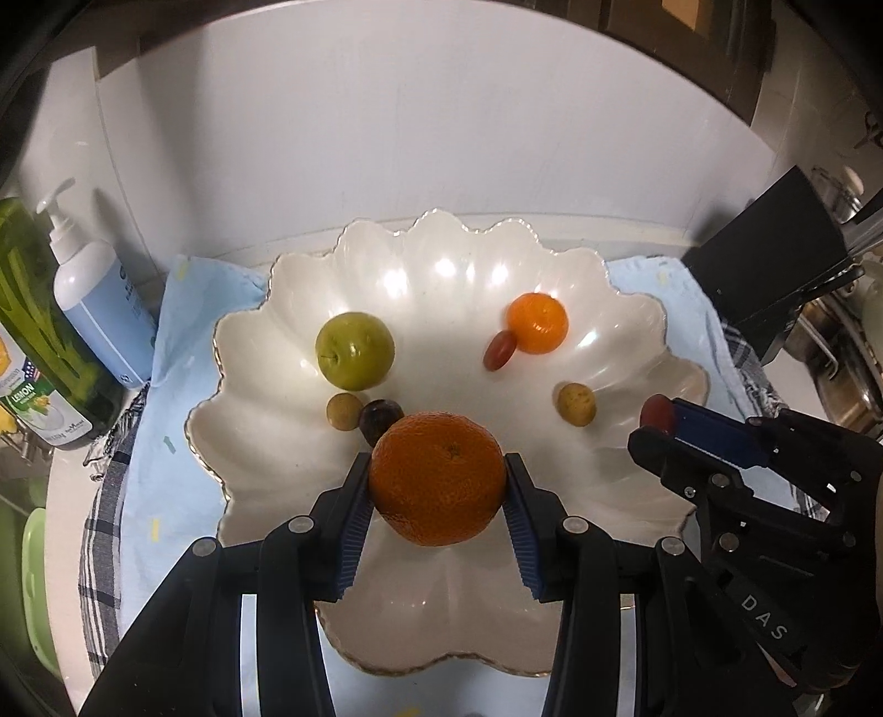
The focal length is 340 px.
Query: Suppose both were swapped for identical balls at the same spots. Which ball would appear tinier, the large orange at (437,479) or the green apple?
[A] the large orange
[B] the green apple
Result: [B] the green apple
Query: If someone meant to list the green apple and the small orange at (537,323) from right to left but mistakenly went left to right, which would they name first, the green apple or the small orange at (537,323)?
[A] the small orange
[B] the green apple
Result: [B] the green apple
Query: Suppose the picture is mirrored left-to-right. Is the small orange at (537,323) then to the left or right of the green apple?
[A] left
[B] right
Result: [A] left
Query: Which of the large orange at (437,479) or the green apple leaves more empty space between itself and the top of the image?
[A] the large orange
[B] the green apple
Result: [A] the large orange
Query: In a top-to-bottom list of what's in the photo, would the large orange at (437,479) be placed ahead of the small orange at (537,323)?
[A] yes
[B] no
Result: [B] no
